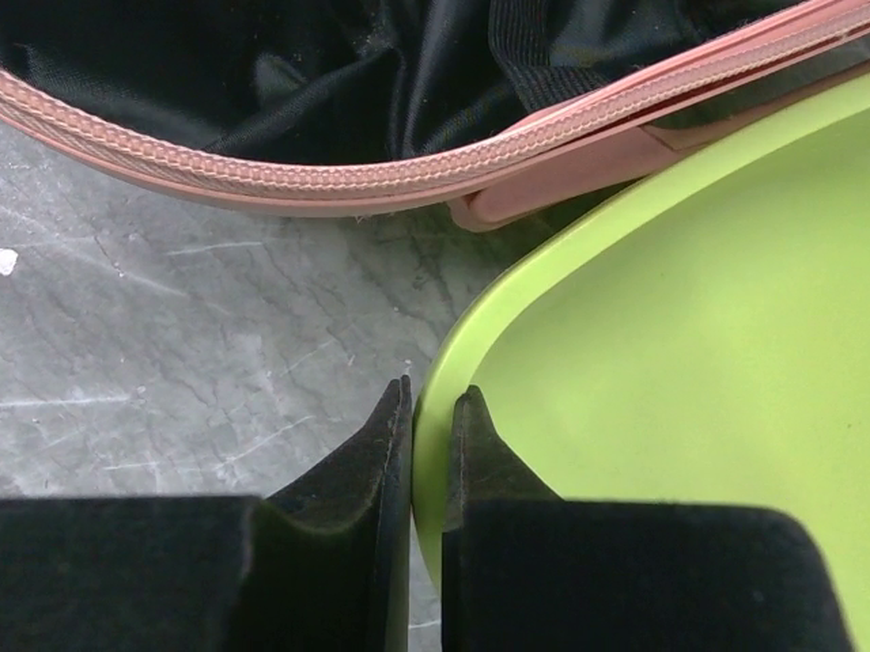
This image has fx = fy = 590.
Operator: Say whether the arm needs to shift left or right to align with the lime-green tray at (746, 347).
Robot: right
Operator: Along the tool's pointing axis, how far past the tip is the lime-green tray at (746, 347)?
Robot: 1.7 inches
